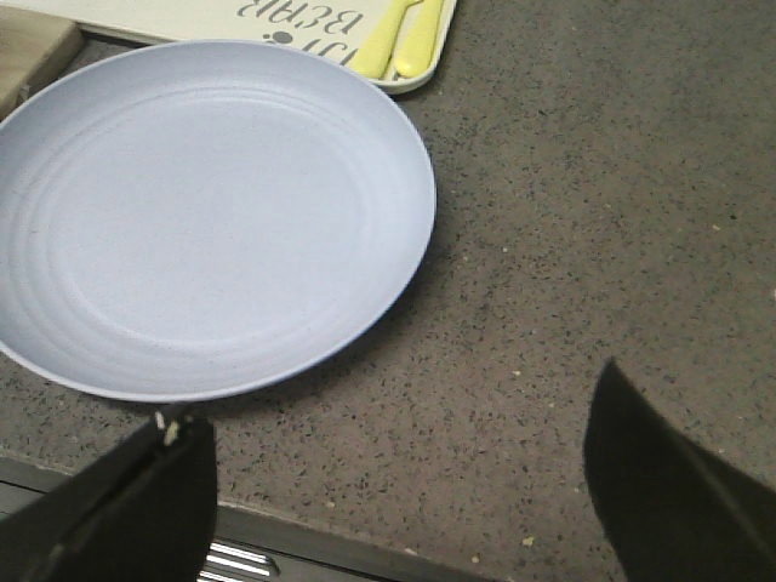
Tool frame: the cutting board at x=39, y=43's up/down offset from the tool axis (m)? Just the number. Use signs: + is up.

0.076

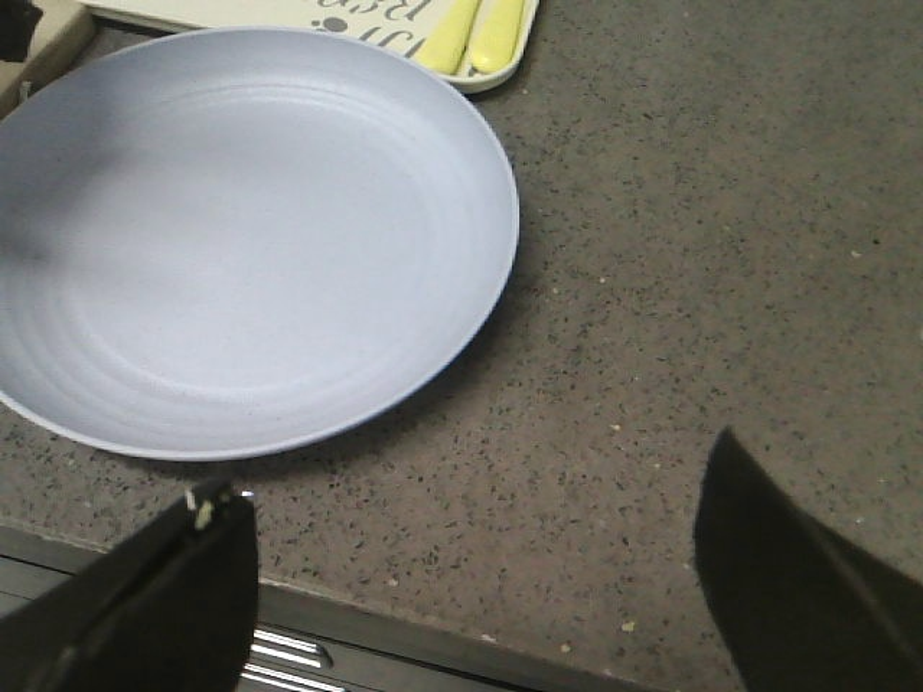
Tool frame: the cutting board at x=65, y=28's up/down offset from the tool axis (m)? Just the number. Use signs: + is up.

0.087

